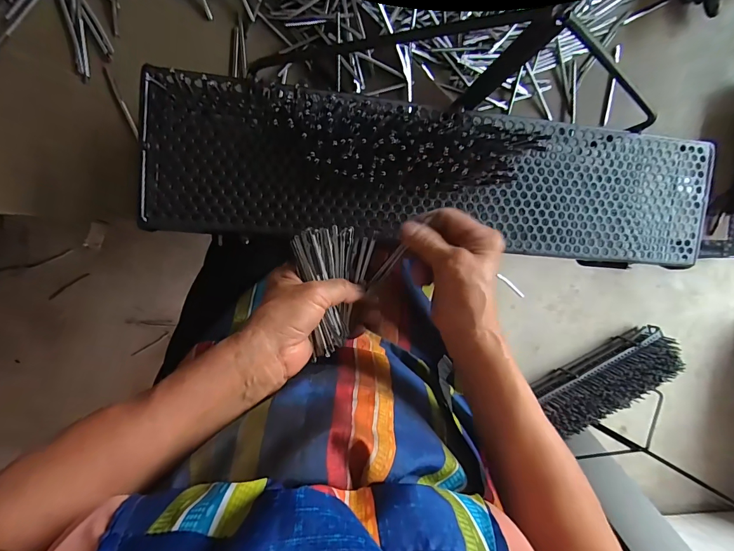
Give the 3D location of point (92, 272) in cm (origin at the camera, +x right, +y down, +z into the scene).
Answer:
(-63.9, -0.6, 86.5)

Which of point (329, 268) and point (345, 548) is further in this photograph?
point (329, 268)

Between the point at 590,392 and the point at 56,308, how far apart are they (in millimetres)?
1333

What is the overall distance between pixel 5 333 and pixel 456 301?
1.197m

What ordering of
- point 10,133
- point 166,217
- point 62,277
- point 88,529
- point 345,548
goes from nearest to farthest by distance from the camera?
1. point 345,548
2. point 88,529
3. point 166,217
4. point 10,133
5. point 62,277

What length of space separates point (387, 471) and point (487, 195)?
28.5 cm

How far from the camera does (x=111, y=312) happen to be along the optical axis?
34.80 inches

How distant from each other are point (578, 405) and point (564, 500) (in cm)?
82.1

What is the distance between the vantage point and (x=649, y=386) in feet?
3.336

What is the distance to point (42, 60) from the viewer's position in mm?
401

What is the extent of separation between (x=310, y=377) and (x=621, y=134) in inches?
16.80

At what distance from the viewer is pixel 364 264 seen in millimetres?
350

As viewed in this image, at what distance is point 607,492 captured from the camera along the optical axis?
39.08 inches

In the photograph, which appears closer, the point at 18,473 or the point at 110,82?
the point at 18,473

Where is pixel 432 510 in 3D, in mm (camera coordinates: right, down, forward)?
(37, 133, 212)

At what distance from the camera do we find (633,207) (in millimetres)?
424

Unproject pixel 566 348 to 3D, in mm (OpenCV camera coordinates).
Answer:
(577, 212, 1087)

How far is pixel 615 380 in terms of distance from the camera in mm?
1002

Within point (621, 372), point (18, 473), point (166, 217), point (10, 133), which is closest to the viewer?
point (18, 473)

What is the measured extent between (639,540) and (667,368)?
43.1 cm

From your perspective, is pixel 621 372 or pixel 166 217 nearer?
pixel 166 217

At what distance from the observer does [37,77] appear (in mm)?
403

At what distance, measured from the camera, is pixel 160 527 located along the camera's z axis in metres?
0.186
